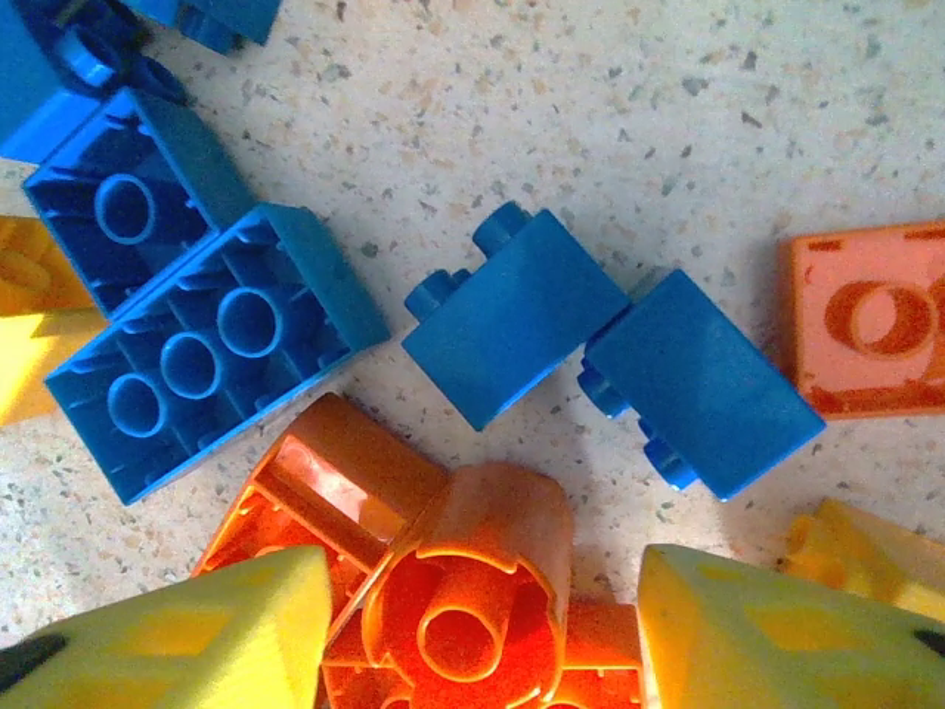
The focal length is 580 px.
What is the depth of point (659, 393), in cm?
8.6
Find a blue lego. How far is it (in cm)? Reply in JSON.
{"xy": [724, 417], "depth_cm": 8.4}
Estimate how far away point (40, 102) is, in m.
0.099
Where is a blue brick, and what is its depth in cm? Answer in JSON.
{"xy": [496, 328], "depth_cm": 8.9}
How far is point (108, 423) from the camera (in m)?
0.121
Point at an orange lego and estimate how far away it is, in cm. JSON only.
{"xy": [864, 291], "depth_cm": 9.7}
